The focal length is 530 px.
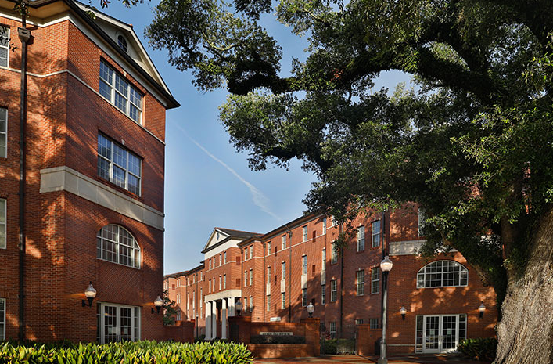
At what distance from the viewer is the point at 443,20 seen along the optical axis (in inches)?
767

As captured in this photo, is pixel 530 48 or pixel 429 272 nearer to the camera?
pixel 530 48

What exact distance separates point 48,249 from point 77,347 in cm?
447

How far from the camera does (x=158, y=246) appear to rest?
2506cm

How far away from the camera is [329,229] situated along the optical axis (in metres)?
44.6

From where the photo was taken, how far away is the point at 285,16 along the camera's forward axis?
23.5 m

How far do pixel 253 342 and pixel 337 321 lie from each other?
16043mm

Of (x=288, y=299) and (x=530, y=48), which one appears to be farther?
(x=288, y=299)

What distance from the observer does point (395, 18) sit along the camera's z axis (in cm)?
1430

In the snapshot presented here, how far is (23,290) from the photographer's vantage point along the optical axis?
17.8 metres

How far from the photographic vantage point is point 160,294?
24681 mm

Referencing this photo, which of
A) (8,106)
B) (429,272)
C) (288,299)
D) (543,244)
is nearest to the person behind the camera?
(543,244)

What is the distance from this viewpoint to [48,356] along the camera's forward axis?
13.7 metres

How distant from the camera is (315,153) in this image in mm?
28694

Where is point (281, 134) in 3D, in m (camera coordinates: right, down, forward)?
(0.26, -2.66, 29.72)

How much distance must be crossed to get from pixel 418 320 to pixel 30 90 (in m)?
25.7

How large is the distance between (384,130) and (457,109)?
3003mm

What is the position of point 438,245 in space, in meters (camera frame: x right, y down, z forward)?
(7.71, 3.02, 25.30)

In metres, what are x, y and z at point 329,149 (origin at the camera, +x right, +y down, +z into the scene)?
(2.52, -1.56, 25.22)

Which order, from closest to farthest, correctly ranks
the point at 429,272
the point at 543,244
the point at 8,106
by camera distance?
the point at 543,244 < the point at 8,106 < the point at 429,272

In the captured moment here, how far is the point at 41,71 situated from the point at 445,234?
15947 millimetres

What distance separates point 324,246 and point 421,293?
43.5ft

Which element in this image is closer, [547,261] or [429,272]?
[547,261]
